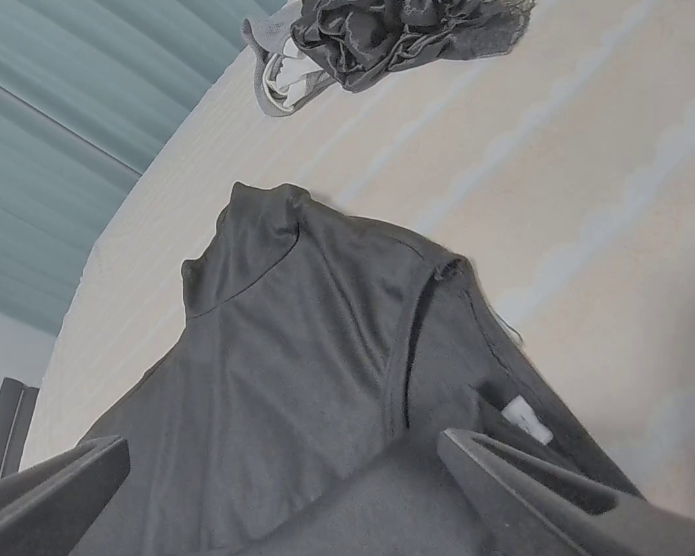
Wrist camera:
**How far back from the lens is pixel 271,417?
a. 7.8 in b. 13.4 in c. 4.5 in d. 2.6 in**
a

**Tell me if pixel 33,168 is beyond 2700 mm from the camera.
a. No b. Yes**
a

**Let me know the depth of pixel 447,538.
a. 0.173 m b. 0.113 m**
b

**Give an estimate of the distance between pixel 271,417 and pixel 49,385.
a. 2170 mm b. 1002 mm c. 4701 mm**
b

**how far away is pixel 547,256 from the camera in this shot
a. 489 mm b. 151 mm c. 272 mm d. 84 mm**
b

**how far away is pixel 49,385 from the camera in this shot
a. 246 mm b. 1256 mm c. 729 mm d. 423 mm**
c

